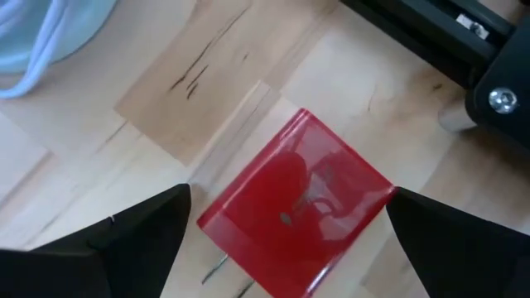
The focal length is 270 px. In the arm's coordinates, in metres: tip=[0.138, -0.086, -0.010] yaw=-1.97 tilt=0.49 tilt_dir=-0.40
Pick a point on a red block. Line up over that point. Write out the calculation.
Red block: at (296, 203)
Going straight down, the gripper lands at: (291, 195)
Offset right in the image ≈ 0.001 m
Offset up in the image ≈ -0.002 m
Image right, in the arm's axes = (cos(yaw), sin(yaw)) = (cos(-1.97), sin(-1.97)) = (-0.389, -0.921)
Image up, in the arm's axes = (-sin(yaw), cos(yaw)) = (0.921, -0.389)
Move = offset right × image right + offset up × image up = 0.001 × (-0.389, -0.921) + (-0.002) × (0.921, -0.389) = (-0.002, 0.000) m
New position = tip + move = (0.138, -0.086) + (-0.002, 0.000) = (0.136, -0.086) m
Distance to move = √((-0.002)² + 0.000²) = 0.002 m
Lined up to begin with (within 0.02 m)? 0.002 < 0.02, so yes
